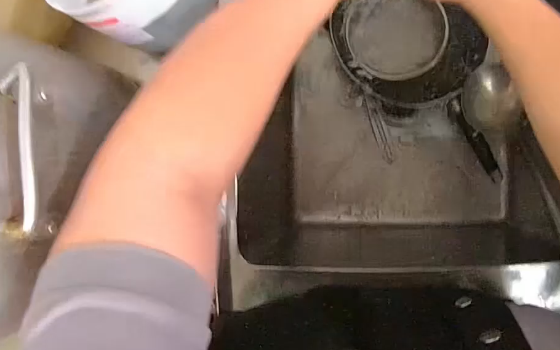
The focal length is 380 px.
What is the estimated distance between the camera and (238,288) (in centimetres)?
43.1

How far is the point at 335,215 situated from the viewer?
688mm

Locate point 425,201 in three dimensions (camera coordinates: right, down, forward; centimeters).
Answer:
(26.8, 4.8, 66.3)

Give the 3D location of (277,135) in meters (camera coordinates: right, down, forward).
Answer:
(-0.004, -0.074, 0.705)

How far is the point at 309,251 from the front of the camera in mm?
692

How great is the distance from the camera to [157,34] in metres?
0.37

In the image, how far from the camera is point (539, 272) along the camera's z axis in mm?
360

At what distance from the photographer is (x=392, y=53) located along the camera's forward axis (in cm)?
58.0

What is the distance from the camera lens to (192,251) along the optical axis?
0.21 meters

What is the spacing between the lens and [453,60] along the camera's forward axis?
0.57 m

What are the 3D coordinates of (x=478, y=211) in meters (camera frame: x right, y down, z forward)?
(0.371, 0.068, 0.639)

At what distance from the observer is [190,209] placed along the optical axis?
0.21m
